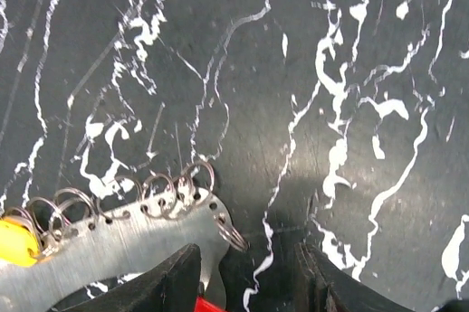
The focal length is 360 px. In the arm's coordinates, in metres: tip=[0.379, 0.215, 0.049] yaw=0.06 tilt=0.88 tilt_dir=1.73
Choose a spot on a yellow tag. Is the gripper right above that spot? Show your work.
Yellow tag: at (4, 240)
Spot straight below the gripper: (255, 241)
Gap right in the image ≈ -0.127 m
Gap up in the image ≈ 0.001 m
Image right, in the arm's axes = (cos(yaw), sin(yaw)) = (cos(0.06), sin(0.06)) = (0.998, 0.060)
Image up, in the arm's axes = (-sin(yaw), cos(yaw)) = (-0.060, 0.998)
Move = gap right · image right + gap up · image up = -0.127 · (0.998, 0.060) + 0.001 · (-0.060, 0.998) = (-0.127, -0.007) m
Goal = tip + move = (0.379, 0.215) + (-0.127, -0.007) = (0.252, 0.208) m
Length of the move = √((-0.127)² + (-0.007)²) = 0.127 m
Lined up (within 0.02 m)? 0.127 ≥ 0.02, so no
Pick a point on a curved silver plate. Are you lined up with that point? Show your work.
Curved silver plate: at (12, 292)
Spot straight below the gripper: (255, 241)
Gap right in the image ≈ -0.134 m
Gap up in the image ≈ -0.030 m
Image right, in the arm's axes = (cos(yaw), sin(yaw)) = (cos(0.06), sin(0.06)) = (0.998, 0.060)
Image up, in the arm's axes = (-sin(yaw), cos(yaw)) = (-0.060, 0.998)
Move = gap right · image right + gap up · image up = -0.134 · (0.998, 0.060) + (-0.030) · (-0.060, 0.998) = (-0.132, -0.038) m
Goal = tip + move = (0.379, 0.215) + (-0.132, -0.038) = (0.247, 0.177) m
Length of the move = √((-0.132)² + (-0.038)²) = 0.137 m
Lined up (within 0.02 m)? 0.137 ≥ 0.02, so no
